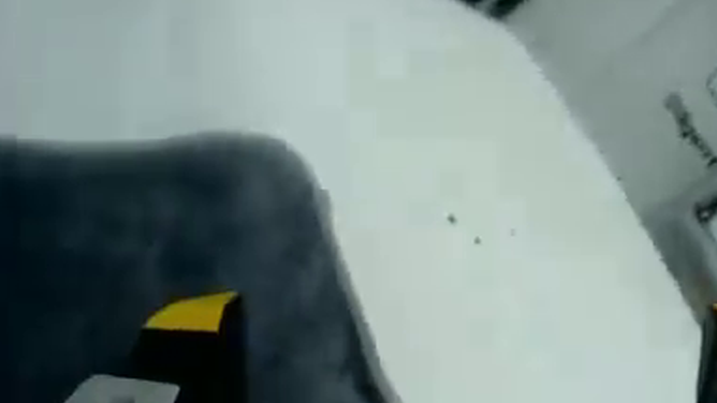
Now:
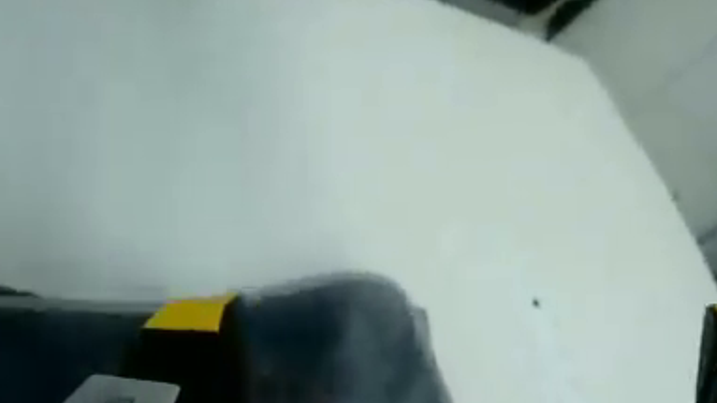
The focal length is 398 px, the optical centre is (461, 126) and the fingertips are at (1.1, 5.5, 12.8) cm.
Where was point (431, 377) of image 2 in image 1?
[329, 256]
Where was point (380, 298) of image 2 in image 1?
[279, 161]
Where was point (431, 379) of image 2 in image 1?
[329, 258]
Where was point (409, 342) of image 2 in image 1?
[304, 208]
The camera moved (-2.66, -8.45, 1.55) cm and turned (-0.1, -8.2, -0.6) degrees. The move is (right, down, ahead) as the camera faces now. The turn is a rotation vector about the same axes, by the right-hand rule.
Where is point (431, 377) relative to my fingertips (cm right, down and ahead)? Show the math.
Same point in image 1: (329, 256)
Lens distortion: too large to triangulate
Estimated depth ≈ 21.0 cm
Right of the camera ≈ -1.8 cm
Down from the camera ≈ 15.5 cm
Offset = (right, down, depth) − fingertips = (-1.8, 15.5, 21.0) − (1.1, 5.5, 12.8) = (-2.9, 10.0, 8.2) cm
If I closed now, would that point be between the fingertips? no
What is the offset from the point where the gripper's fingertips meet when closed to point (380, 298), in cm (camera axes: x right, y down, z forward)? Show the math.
Same point in image 1: (279, 161)
Lens distortion: too large to triangulate
Estimated depth ≈ 22.1 cm
Right of the camera ≈ -4.8 cm
Down from the camera ≈ 10.4 cm
Offset = (right, down, depth) − fingertips = (-4.8, 10.4, 22.1) − (1.1, 5.5, 12.8) = (-5.9, 4.9, 9.3) cm
If I closed now, would that point be between the fingertips? no
